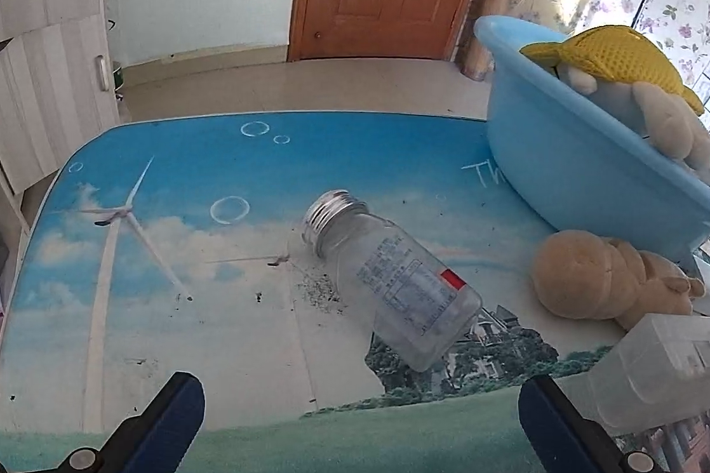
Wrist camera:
<question>With a horizontal ruler's zero at the left edge of the photo, which has the smaller reading, the bottle @ (387, 280) or the tan plush toy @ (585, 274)? Answer in JSON.</question>
<answer>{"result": "the bottle"}</answer>
<question>If this photo were flipped top to bottom, would the bottle @ (387, 280) appear to the left or right of the tan plush toy? Answer in JSON.</question>
<answer>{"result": "left"}</answer>
